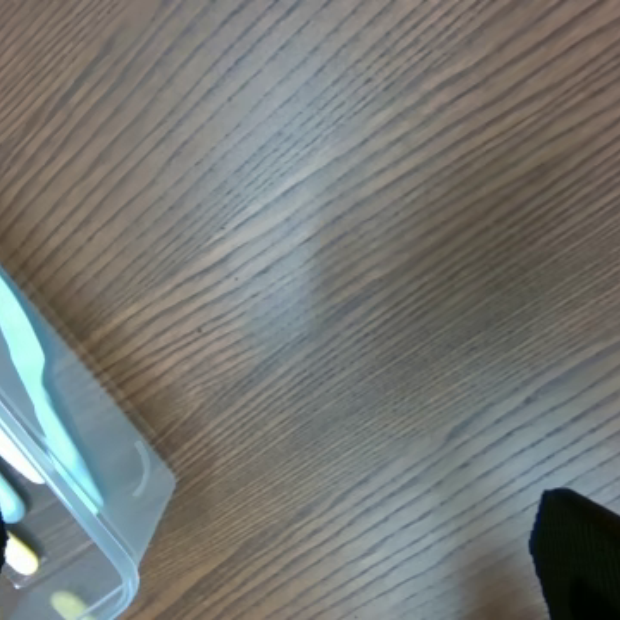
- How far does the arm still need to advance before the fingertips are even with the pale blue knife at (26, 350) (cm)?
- 22.6cm
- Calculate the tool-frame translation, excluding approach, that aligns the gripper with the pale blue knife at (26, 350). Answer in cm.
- 14.4cm to the left; 9.3cm down
